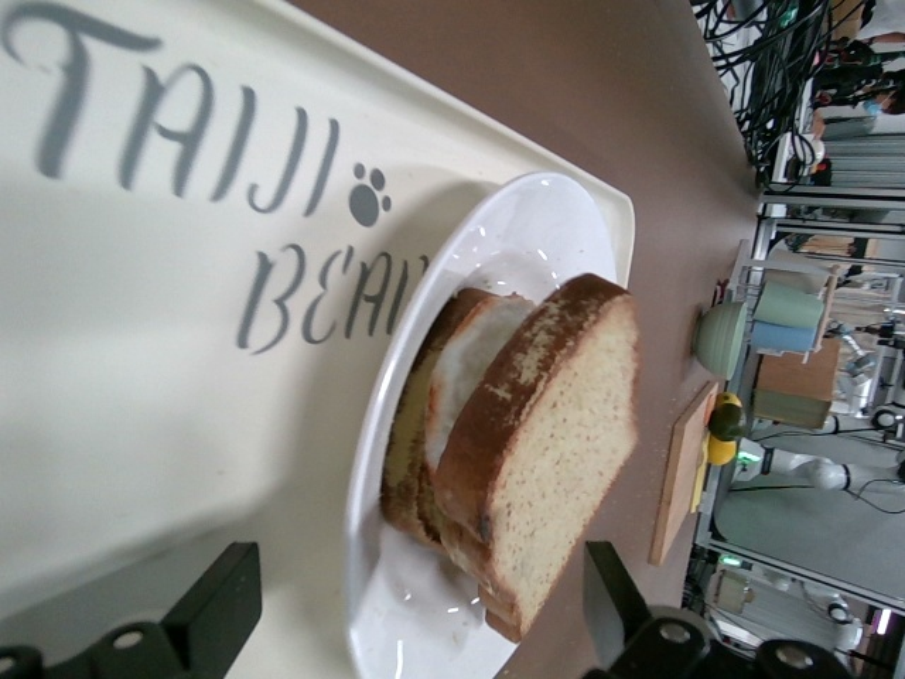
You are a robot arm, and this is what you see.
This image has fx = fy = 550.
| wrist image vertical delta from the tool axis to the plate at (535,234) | Up 4.1 in. |
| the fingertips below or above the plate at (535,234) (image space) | Below. |
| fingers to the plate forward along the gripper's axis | 3.3 in. |
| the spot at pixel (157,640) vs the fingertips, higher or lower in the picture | Lower. |
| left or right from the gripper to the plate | Right. |
